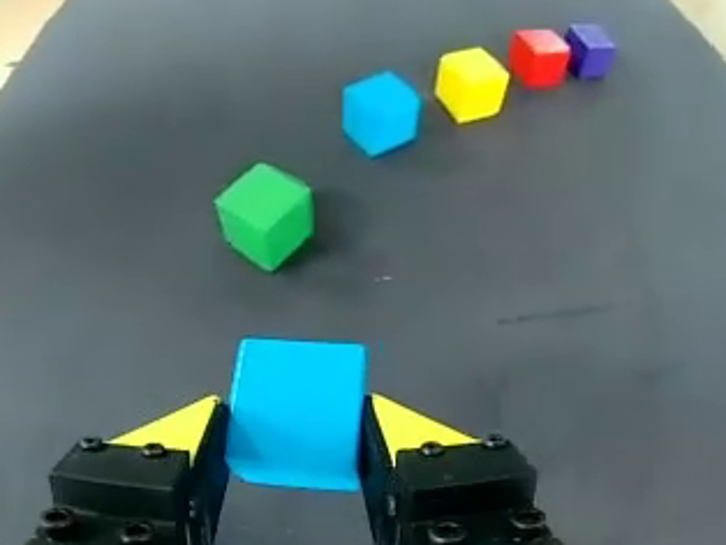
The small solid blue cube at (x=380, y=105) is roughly 1.7 inches across.
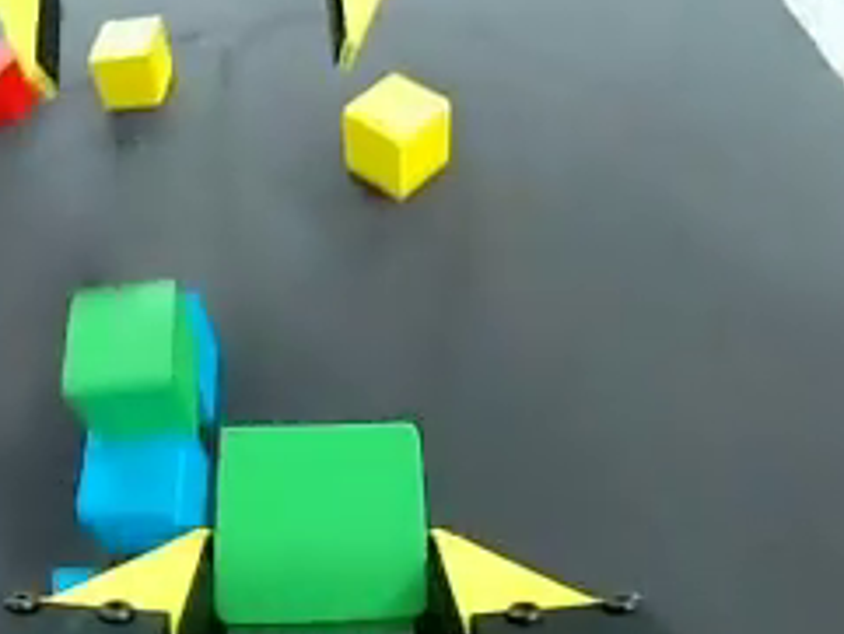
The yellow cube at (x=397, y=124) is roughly 1.8 inches across.
